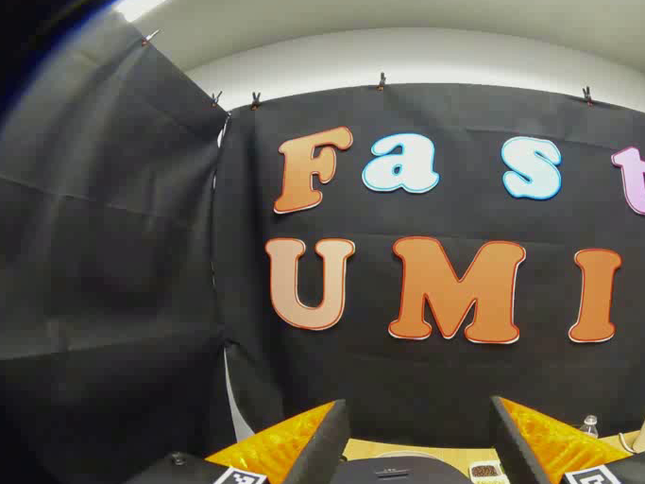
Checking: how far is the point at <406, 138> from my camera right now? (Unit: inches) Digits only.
35.3
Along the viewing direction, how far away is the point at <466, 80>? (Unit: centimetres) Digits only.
87.0
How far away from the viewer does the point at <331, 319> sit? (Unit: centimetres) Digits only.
89.1
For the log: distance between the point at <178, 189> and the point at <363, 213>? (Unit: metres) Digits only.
0.658
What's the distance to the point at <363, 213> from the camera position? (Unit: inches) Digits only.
35.4
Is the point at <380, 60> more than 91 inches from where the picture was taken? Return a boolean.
false
